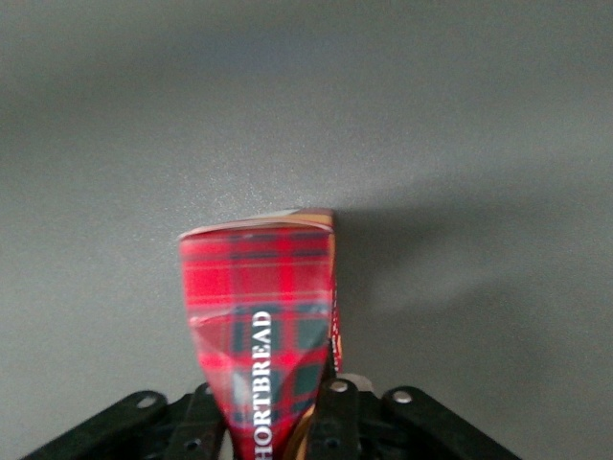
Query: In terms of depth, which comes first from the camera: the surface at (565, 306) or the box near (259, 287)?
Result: the box near (259, 287)
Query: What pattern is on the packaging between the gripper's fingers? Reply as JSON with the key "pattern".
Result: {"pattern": "tartan plaid"}
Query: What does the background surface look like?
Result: A plain grey surface
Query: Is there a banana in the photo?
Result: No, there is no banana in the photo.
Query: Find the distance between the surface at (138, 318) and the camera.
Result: around 210 mm
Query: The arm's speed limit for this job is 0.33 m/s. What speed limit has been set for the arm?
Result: 0.33 m/s
